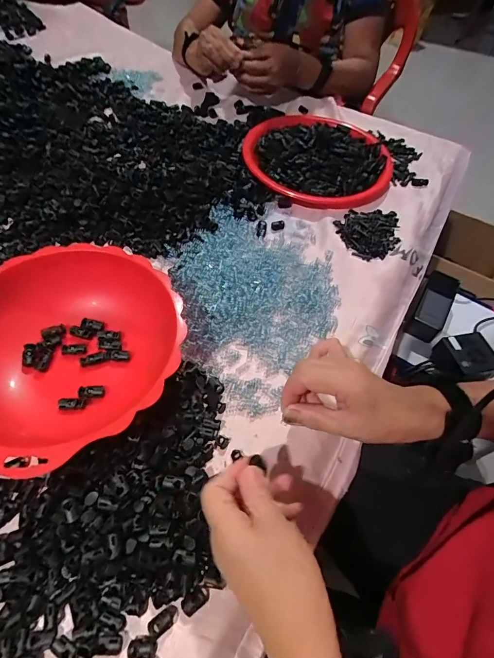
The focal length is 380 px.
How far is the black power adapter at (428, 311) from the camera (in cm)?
69.9
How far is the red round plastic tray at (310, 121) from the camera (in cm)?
67.8
